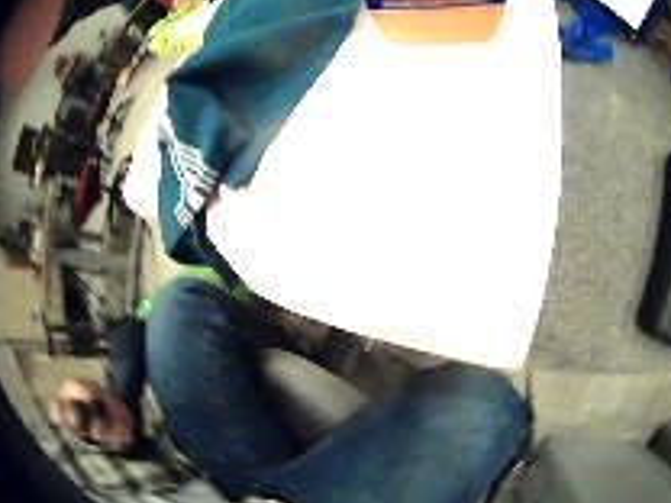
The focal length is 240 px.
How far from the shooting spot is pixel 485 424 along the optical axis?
199mm

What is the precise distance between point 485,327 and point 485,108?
0.151 metres

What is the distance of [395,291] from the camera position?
163 mm

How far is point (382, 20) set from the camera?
146mm

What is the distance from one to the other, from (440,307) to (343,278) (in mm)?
72

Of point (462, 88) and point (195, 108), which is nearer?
point (462, 88)

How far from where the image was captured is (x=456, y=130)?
0.140 metres

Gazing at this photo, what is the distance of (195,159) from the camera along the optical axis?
0.717ft

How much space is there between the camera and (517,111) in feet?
0.386

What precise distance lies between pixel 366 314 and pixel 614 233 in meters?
0.184

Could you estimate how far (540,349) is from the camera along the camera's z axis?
117 mm

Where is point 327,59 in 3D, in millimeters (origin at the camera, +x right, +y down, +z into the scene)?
(-17, -182, 194)

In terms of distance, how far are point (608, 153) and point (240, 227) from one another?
31.0 centimetres

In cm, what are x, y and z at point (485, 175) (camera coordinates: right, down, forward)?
(9.4, -4.9, 13.1)

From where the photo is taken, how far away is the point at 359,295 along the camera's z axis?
0.576ft

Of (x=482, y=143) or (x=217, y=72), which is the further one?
(x=217, y=72)

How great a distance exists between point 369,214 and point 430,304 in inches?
2.99

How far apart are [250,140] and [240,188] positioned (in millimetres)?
46

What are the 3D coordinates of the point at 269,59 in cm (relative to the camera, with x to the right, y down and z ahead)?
(-7.1, -17.5, 18.7)

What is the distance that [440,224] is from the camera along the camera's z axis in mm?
146

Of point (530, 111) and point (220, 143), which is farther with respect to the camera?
point (220, 143)
